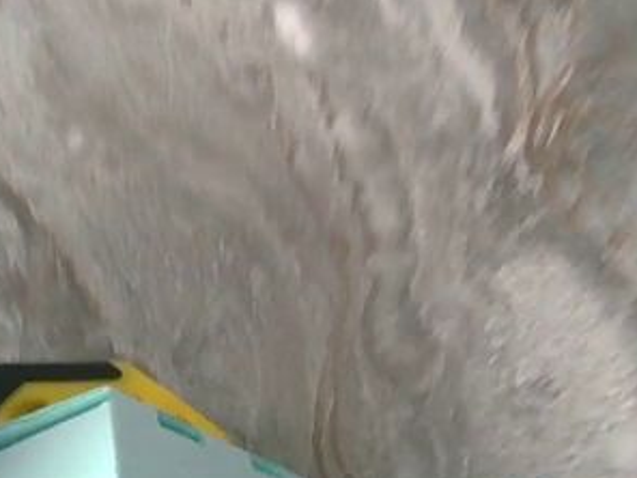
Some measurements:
Range to the surface at (x=267, y=24)?
(A) 343 mm (B) 668 mm
-> (A)
Which of the surface at (x=265, y=207) and the surface at (x=33, y=24) is the camera farther from?
(A) the surface at (x=33, y=24) (B) the surface at (x=265, y=207)
-> (A)
Distance of the surface at (x=524, y=369) from camera < 320 mm?
(A) No (B) Yes
-> (B)
Estimate the distance that separates the surface at (x=280, y=74) and the surface at (x=524, y=369).
(A) 151 mm (B) 234 mm
-> (A)
For this image, determine the depth of the surface at (x=196, y=24).
(A) 198 mm (B) 1224 mm (C) 667 mm (D) 363 mm
-> (D)
If I'm looking through this camera, how far away is the surface at (x=175, y=110)?
(A) 763 mm (B) 1651 mm (C) 353 mm
-> (C)
Has the surface at (x=280, y=74) got more than 500 mm of space between it and the camera?
(A) Yes (B) No
-> (B)
